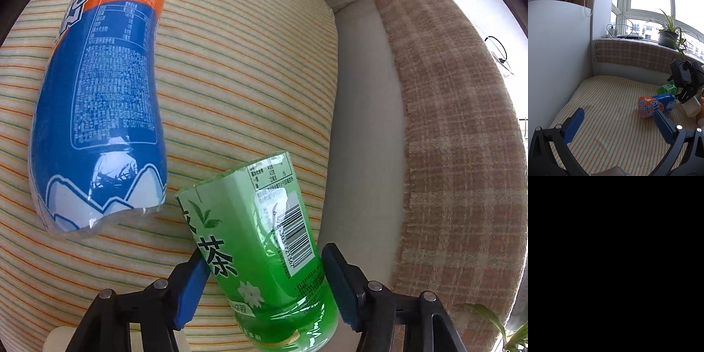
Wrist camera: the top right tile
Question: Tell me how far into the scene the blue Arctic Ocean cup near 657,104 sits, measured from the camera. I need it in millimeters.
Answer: 212 millimeters

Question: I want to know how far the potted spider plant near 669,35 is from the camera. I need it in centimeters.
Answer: 36.5 centimeters

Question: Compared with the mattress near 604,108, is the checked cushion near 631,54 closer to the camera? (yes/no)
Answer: no

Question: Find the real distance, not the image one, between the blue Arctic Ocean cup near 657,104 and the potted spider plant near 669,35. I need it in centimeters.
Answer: 46.1 centimeters

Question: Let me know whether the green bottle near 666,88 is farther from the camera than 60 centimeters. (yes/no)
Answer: no

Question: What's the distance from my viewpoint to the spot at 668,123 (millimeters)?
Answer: 68 millimeters

